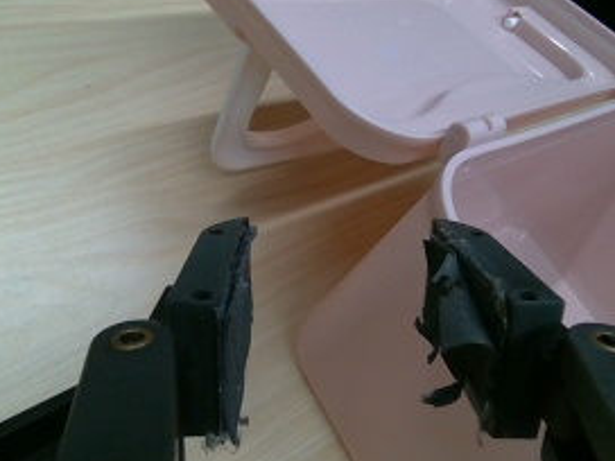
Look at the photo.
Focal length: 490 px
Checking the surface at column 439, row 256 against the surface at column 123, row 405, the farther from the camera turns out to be the surface at column 439, row 256.
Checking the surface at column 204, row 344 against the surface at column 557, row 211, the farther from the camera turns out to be the surface at column 557, row 211.
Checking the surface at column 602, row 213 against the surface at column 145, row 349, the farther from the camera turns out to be the surface at column 602, row 213.
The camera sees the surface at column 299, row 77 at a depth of 16.1 centimetres.
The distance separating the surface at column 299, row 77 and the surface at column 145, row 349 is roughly 11.6 centimetres.
